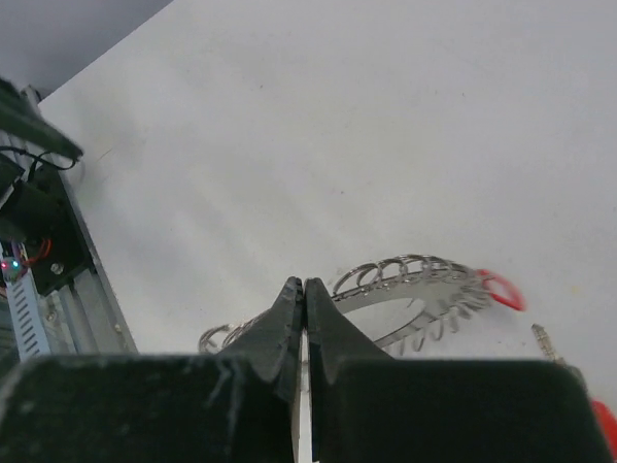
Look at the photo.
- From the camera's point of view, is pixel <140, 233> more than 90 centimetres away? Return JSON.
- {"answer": false}
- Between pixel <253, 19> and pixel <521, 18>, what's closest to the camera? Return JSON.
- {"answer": "pixel <521, 18>"}
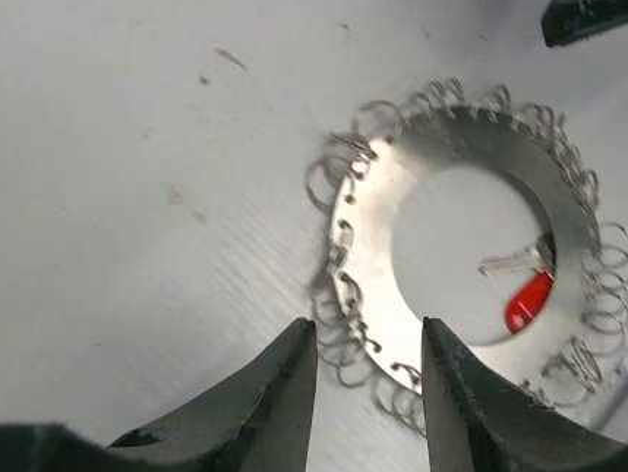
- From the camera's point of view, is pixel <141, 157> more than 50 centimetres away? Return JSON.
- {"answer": false}
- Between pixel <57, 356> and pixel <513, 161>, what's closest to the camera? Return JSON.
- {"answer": "pixel <57, 356>"}
